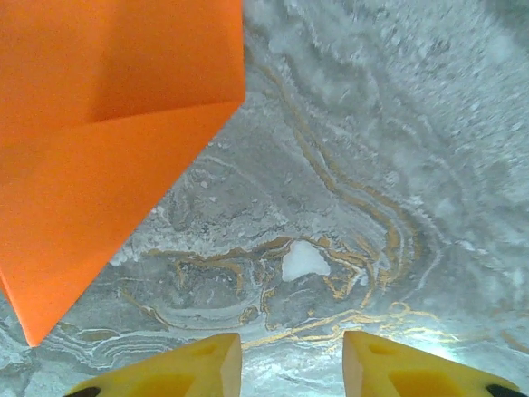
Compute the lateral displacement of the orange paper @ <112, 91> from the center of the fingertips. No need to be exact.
7 cm to the left.
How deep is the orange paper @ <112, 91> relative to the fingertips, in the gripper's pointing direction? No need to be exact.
7 cm.
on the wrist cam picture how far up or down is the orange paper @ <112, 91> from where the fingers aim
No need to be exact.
6 cm up.
